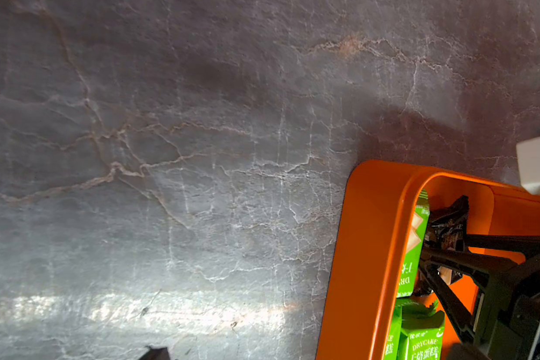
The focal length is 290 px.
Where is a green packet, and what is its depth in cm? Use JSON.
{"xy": [419, 241], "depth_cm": 20.6}
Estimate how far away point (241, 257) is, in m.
0.181
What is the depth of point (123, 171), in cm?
14.4
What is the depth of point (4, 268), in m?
0.129
